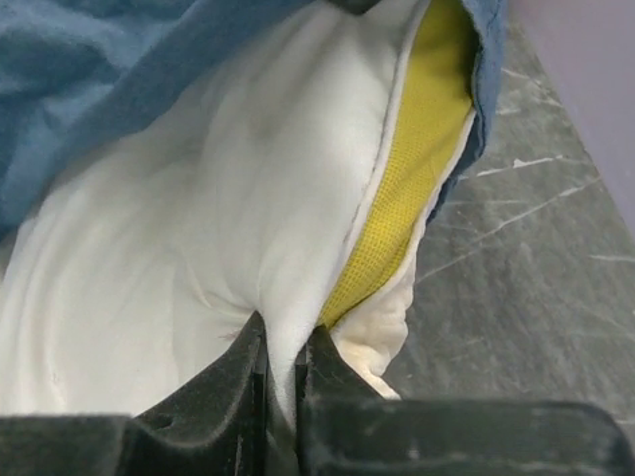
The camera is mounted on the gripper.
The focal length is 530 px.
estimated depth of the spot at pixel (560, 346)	44.6 cm
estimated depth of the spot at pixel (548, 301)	46.0 cm
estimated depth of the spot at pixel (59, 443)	3.3 cm
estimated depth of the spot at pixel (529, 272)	46.5 cm
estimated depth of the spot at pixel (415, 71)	16.7 cm
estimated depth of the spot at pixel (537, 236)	48.2 cm
